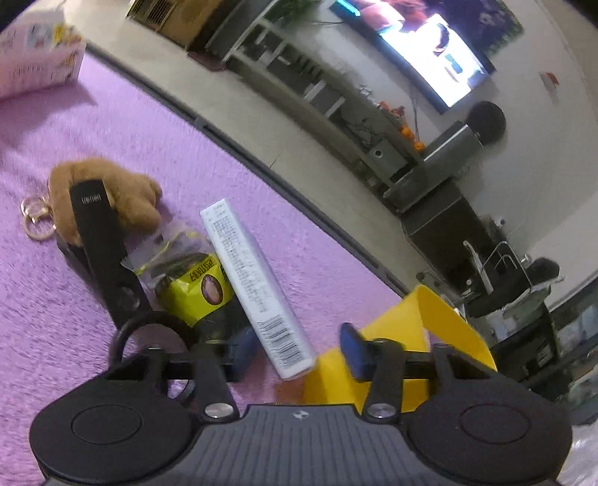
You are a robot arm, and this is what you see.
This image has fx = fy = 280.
Check whether point (x=247, y=25) lies at a greater depth than point (x=500, y=231).
A. Yes
B. No
B
Point (x=392, y=200) — depth?
A. 4.78 m
B. 1.06 m
C. 2.25 m
D. 0.50 m
C
what is distance between point (x=453, y=177) and point (x=392, y=200)
A. 0.34 m
B. 0.61 m
B
In three-dimensional space, how far apart are point (x=509, y=200) and point (x=500, y=231)?
A. 0.74 m
B. 0.34 m
B
Estimate how far point (x=478, y=199) lies from point (x=247, y=25) in the physical scene.
A. 21.64 m
B. 2.48 m
C. 5.11 m
D. 10.51 m
B
